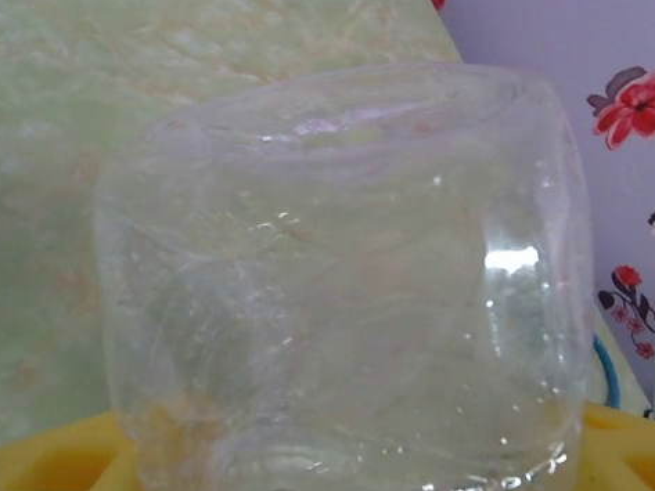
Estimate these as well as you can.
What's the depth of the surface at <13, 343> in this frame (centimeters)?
26.7 centimeters
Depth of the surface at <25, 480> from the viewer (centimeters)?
6.8 centimeters
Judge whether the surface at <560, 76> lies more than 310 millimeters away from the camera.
Yes
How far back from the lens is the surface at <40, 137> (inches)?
12.4 inches
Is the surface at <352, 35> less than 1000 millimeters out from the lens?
Yes
